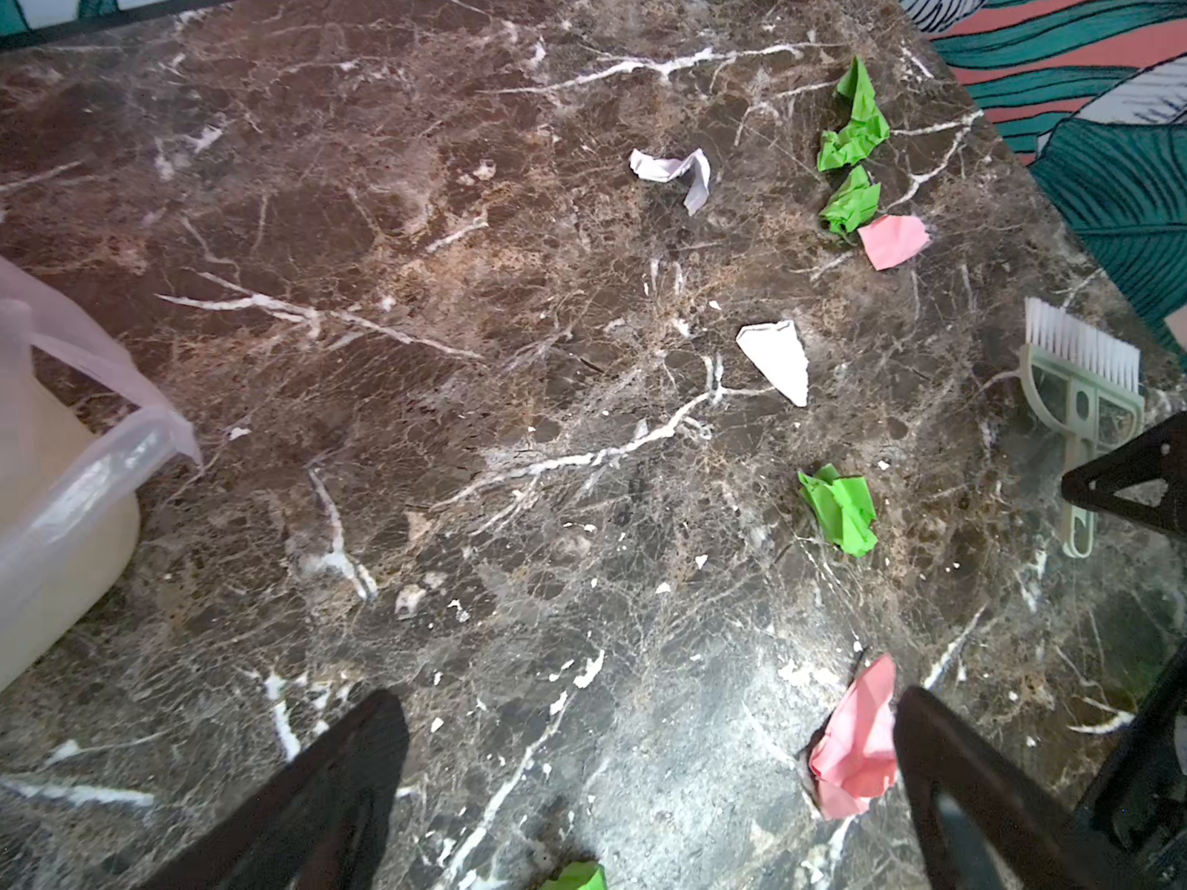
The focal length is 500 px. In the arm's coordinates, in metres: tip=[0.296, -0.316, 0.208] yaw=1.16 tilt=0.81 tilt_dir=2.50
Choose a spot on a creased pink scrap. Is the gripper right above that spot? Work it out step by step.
Creased pink scrap: at (893, 239)
Where the gripper would land: (557, 646)
Error right in the image ≈ 0.242 m
Error up in the image ≈ 0.267 m
Image right, in the arm's axes = (cos(yaw), sin(yaw)) = (cos(1.16), sin(1.16)) = (0.399, 0.917)
Image up, in the arm's axes = (-sin(yaw), cos(yaw)) = (-0.917, 0.399)
Move = error right × image right + error up × image up = 0.242 × (0.399, 0.917) + 0.267 × (-0.917, 0.399) = (-0.148, 0.328) m
Target = tip + move = (0.296, -0.316) + (-0.148, 0.328) = (0.148, 0.012) m
Distance to move = √((-0.148)² + 0.328²) = 0.360 m
Lined up (within 0.02 m)? 0.360 ≥ 0.02, so no
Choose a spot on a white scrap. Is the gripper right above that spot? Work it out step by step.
White scrap: at (770, 344)
Where the gripper would land: (557, 646)
Error right in the image ≈ 0.135 m
Error up in the image ≈ 0.176 m
Image right, in the arm's axes = (cos(yaw), sin(yaw)) = (cos(1.16), sin(1.16)) = (0.399, 0.917)
Image up, in the arm's axes = (-sin(yaw), cos(yaw)) = (-0.917, 0.399)
Move = error right × image right + error up × image up = 0.135 × (0.399, 0.917) + 0.176 × (-0.917, 0.399) = (-0.108, 0.194) m
Target = tip + move = (0.296, -0.316) + (-0.108, 0.194) = (0.188, -0.122) m
Distance to move = √((-0.108)² + 0.194²) = 0.222 m
Lined up (within 0.02 m)? 0.222 ≥ 0.02, so no
